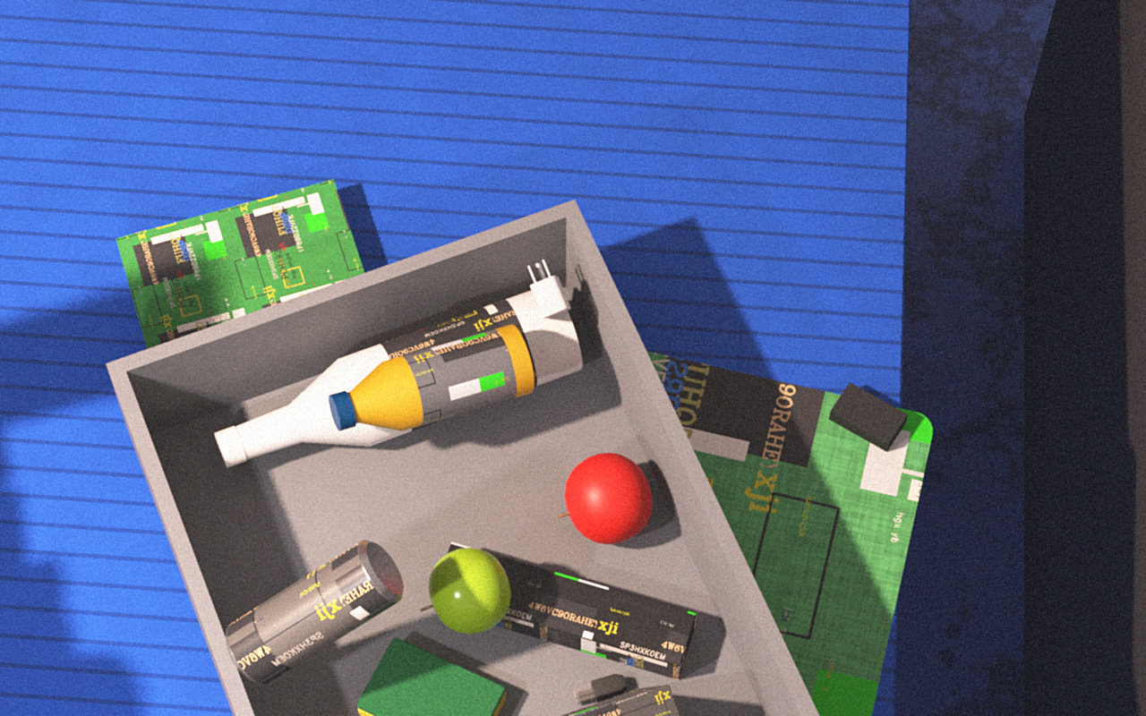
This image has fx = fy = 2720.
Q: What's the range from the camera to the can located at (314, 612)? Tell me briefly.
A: Depth: 2.00 meters.
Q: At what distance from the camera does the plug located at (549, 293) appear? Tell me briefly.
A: Maybe 2.18 meters.
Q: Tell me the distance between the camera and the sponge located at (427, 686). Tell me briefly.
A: That's 2.12 meters.
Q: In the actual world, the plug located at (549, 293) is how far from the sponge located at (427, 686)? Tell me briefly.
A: Looks like 0.33 meters.
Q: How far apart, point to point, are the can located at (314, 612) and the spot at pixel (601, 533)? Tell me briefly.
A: Roughly 0.27 meters in a straight line.
